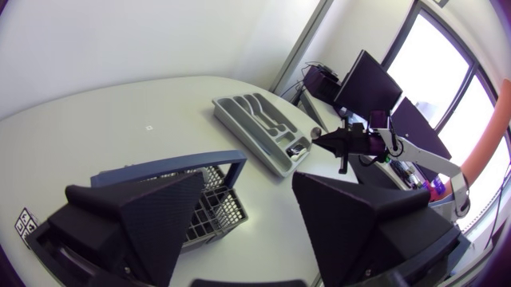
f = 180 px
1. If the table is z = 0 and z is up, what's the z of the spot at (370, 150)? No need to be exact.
Around 255 millimeters
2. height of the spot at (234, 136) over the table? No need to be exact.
Around 0 millimeters
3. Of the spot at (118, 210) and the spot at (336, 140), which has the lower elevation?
The spot at (336, 140)
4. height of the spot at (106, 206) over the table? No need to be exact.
Around 327 millimeters
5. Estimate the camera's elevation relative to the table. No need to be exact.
Around 381 millimeters
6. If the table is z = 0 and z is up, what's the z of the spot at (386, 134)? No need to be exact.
Around 313 millimeters
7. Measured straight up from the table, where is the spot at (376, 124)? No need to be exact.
Around 314 millimeters
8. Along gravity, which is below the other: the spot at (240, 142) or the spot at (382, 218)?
The spot at (240, 142)
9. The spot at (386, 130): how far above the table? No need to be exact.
Around 320 millimeters
